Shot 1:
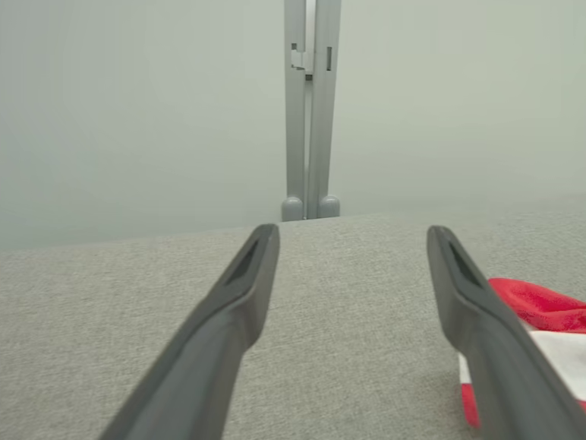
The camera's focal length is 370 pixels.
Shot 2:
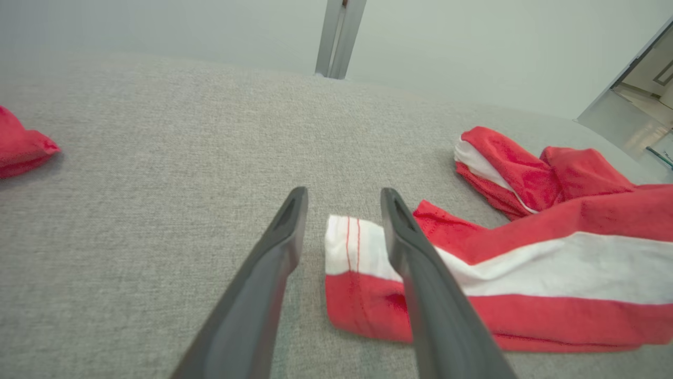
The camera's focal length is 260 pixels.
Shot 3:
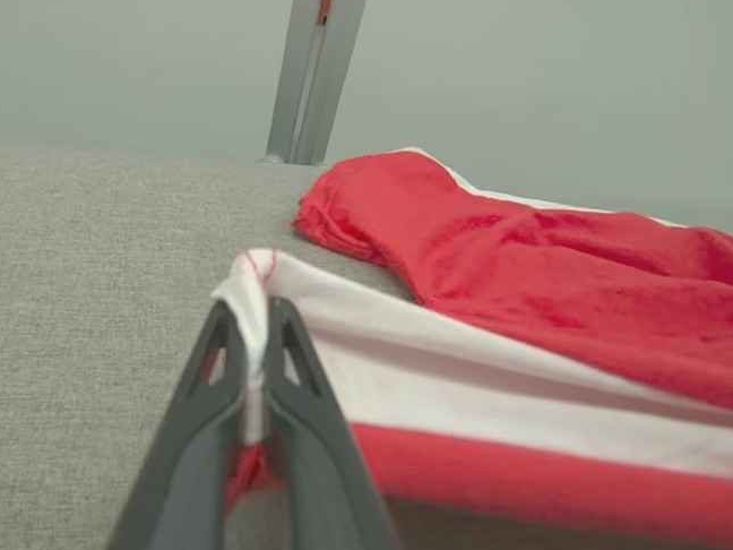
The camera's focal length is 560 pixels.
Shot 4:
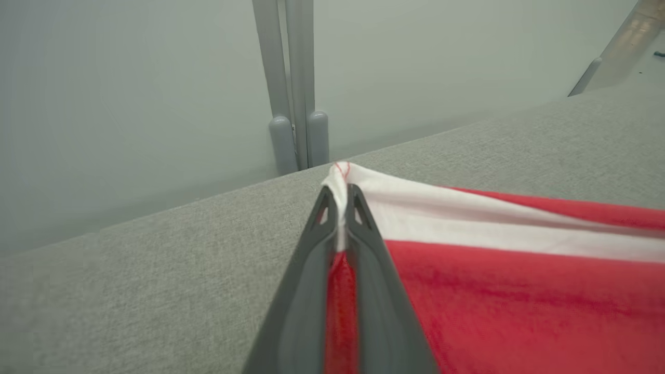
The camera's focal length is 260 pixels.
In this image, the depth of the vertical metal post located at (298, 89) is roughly 16.5 in.
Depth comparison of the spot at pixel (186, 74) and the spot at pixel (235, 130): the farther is the spot at pixel (235, 130).
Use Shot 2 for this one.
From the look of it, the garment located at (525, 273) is 5.6 in from the camera.
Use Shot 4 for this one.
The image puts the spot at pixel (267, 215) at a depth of 6.5 in.
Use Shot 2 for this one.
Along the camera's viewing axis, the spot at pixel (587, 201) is 5.7 in out.
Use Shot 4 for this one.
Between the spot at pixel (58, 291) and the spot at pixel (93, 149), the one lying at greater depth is the spot at pixel (93, 149).
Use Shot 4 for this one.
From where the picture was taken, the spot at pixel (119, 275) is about 5.3 in away.
